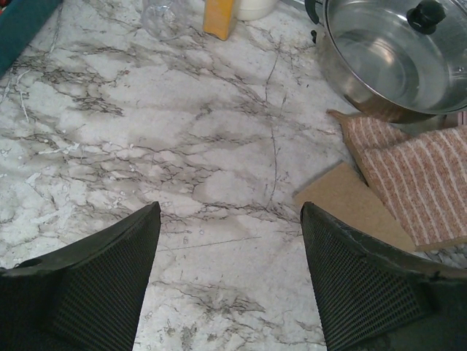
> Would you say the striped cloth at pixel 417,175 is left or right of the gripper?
I'm going with right.
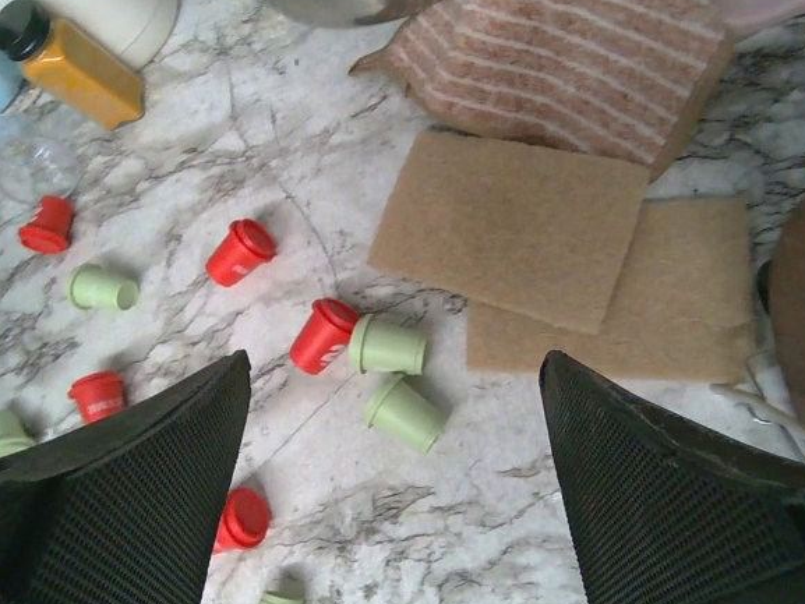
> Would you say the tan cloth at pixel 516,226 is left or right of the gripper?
I'm going with right.
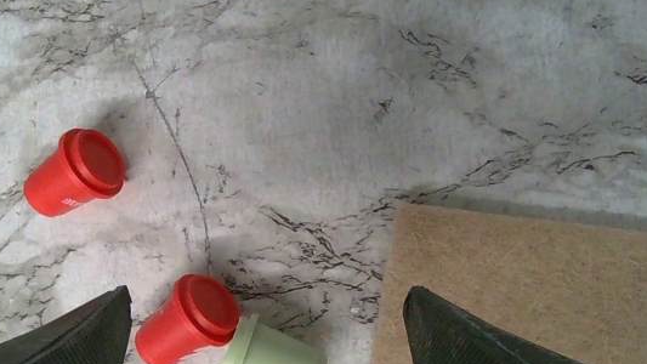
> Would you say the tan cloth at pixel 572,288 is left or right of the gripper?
I'm going with right.
